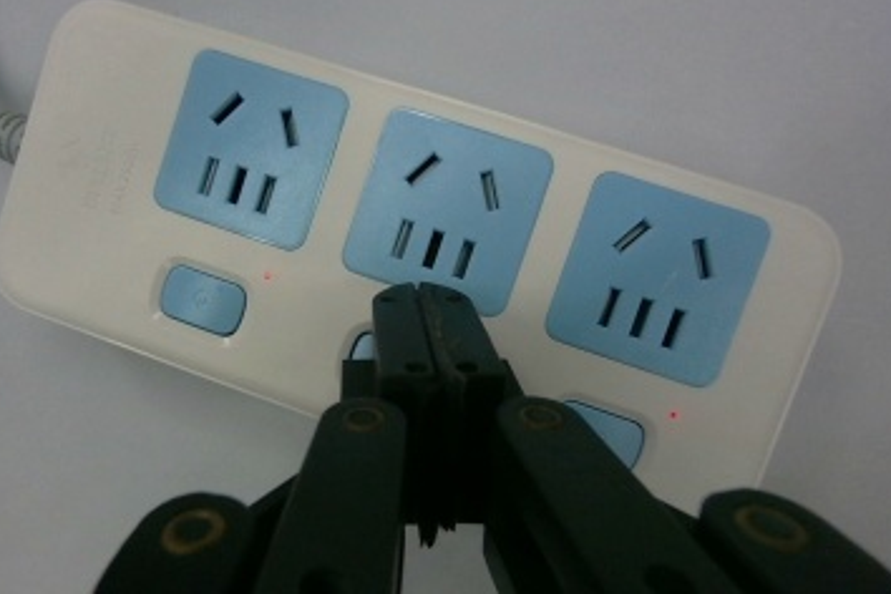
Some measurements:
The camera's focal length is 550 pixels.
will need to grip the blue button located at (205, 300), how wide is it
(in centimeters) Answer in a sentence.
From the image, the width of the blue button located at (205, 300) is estimated at 1 centimeter.
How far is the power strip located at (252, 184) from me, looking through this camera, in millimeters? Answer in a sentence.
The z-distance from the camera to the power strip located at (252, 184) is 111 millimeters.
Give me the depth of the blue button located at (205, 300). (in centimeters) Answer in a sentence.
Along the camera's viewing axis, the blue button located at (205, 300) is 11 centimeters out.
